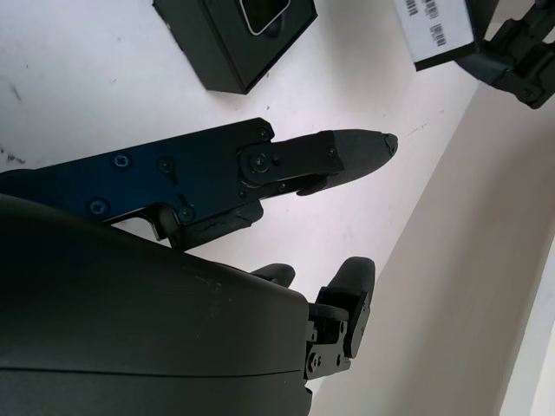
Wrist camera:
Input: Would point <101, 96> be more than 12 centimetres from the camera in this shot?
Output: yes
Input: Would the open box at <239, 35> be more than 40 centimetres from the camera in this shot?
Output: no
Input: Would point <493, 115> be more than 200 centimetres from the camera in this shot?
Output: no
